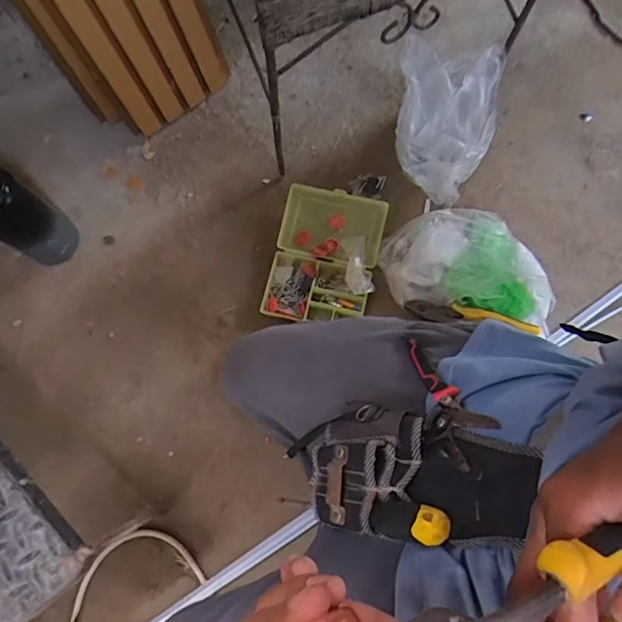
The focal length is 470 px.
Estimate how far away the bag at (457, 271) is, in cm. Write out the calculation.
Edge pixels: (379, 253), (552, 290)
Physical size ~ 28.9 cm
Apparent size = sqrt((552 - 379)**2 + (290 - 253)**2) = 177 px
Depth = focal length * physical size / apparent size = 470 * 28.9 / 177 = 76.7 cm
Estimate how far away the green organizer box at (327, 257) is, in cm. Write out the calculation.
Edge pixels: (338, 189), (305, 320)
Physical size ~ 23.3 cm
Apparent size = sqrt((338 - 305)**2 + (320 - 189)**2) = 135 px
Depth = focal length * physical size / apparent size = 470 * 23.3 / 135 = 81.1 cm
